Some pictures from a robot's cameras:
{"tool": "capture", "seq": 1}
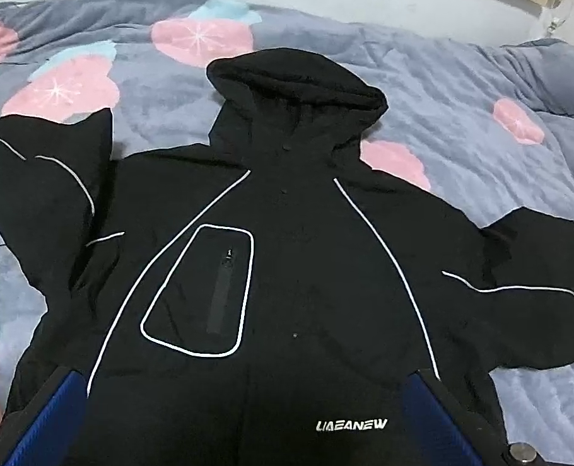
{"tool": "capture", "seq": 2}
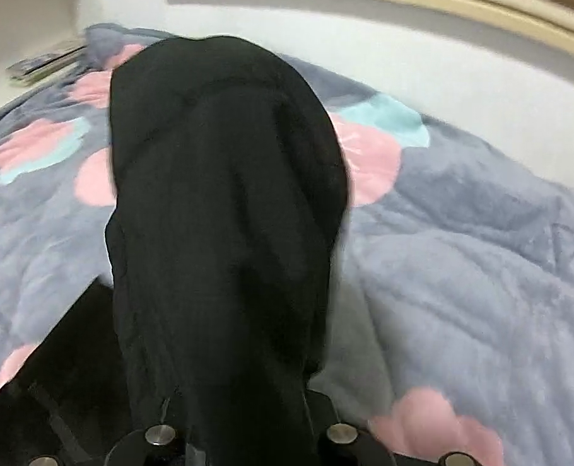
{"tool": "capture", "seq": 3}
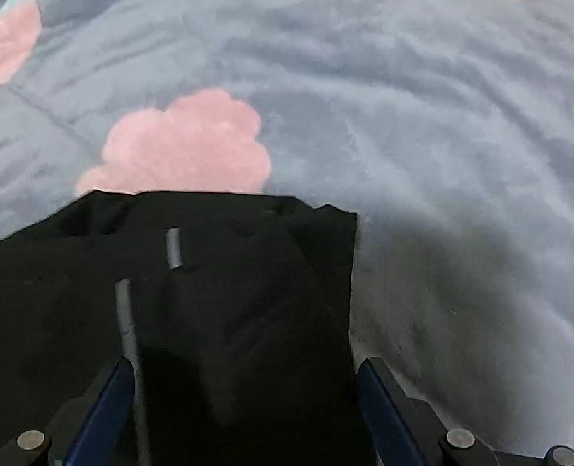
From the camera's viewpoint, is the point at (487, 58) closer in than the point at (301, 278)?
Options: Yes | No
No
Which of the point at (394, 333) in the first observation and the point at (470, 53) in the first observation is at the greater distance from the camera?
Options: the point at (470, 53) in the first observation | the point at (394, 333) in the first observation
the point at (470, 53) in the first observation
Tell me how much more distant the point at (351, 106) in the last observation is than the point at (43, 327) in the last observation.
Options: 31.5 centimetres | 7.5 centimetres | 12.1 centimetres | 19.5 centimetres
12.1 centimetres
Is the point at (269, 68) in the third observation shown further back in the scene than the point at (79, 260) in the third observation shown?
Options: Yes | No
Yes
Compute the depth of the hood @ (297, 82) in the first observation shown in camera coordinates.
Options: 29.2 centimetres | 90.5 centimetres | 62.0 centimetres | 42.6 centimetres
62.0 centimetres
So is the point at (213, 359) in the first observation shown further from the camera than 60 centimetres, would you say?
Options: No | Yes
No
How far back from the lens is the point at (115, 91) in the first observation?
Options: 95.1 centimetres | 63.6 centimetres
63.6 centimetres
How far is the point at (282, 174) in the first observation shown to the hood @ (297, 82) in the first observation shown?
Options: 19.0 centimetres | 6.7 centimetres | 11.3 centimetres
19.0 centimetres
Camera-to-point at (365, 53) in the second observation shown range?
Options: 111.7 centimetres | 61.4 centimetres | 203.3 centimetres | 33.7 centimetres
61.4 centimetres
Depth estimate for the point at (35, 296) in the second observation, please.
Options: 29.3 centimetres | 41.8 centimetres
41.8 centimetres
